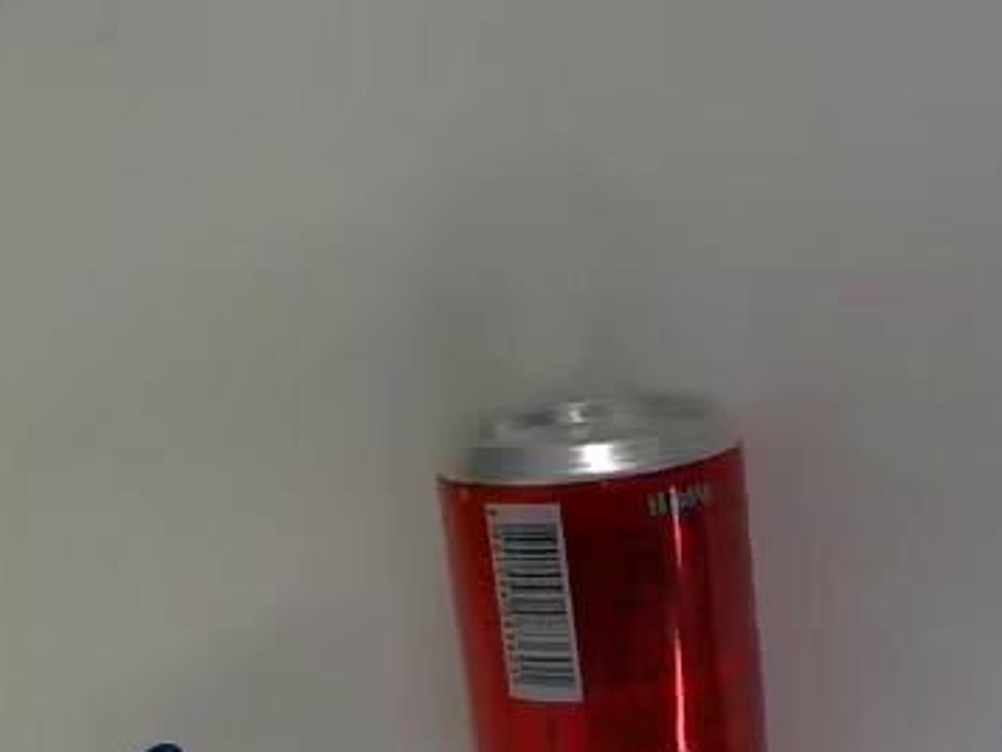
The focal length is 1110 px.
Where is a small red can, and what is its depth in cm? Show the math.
Location: (617, 730)
Endpoints: (474, 734), (763, 709)
Apparent size = √((763 - 474)² + (734 - 709)²) = 290 px
Real size ≈ 5.0 cm
Distance = focal length × real size / apparent size = 1110 × 5.0 / 290 = 19.1 cm
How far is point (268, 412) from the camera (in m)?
0.232
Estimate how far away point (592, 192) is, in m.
0.209
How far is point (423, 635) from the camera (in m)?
0.235
